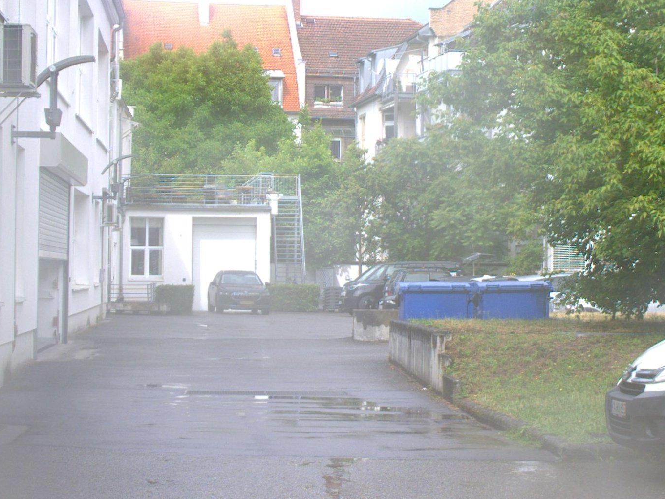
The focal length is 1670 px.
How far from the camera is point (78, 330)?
33.9m

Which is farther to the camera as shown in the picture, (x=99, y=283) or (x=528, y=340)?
(x=99, y=283)

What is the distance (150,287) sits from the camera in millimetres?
63257

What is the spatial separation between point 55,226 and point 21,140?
19.0ft

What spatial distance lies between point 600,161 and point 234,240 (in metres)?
45.2

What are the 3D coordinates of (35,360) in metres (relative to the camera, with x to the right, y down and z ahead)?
(-4.52, 1.68, 25.39)

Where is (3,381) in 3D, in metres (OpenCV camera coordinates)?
(-4.04, 1.61, 20.42)

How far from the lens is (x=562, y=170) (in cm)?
2272

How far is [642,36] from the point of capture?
22.0 m

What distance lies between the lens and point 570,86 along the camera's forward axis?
71.7ft

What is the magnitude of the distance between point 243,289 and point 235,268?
7710 millimetres

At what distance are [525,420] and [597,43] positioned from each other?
7.85 meters

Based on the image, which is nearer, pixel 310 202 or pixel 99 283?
pixel 99 283

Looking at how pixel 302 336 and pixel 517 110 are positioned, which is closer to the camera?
pixel 517 110

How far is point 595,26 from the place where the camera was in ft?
74.5

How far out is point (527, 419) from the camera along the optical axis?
1650cm

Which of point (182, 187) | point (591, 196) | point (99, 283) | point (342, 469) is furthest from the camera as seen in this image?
point (182, 187)

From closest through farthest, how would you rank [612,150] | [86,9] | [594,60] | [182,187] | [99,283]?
[612,150] < [594,60] < [86,9] < [99,283] < [182,187]

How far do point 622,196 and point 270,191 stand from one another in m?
55.3

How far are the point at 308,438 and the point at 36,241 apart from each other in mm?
11720

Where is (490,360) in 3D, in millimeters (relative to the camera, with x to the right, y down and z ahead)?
(2001, 1400, 21275)

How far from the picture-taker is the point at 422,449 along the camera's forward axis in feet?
46.5

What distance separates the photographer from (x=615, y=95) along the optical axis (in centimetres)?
1996
